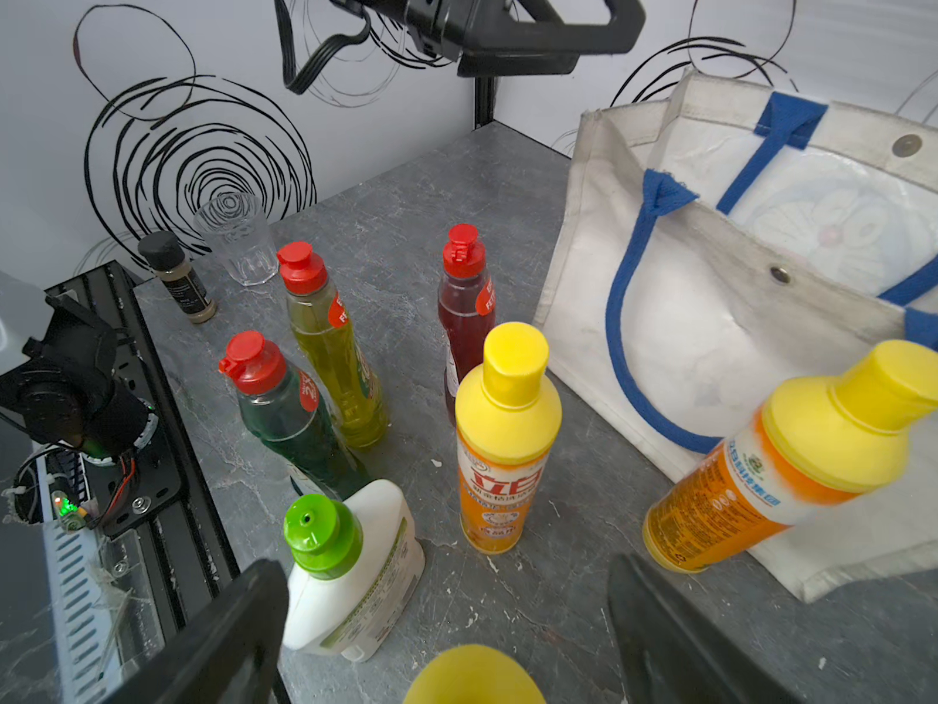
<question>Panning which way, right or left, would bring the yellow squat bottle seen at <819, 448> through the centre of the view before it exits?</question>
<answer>right</answer>
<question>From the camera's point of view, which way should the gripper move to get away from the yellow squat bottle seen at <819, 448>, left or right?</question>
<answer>left</answer>
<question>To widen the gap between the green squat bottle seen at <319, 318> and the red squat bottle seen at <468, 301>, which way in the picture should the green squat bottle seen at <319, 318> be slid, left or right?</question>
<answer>left</answer>
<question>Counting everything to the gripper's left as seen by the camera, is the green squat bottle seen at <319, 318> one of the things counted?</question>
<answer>yes</answer>
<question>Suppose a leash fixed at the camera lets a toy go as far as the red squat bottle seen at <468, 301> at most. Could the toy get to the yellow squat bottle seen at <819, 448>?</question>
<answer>yes</answer>
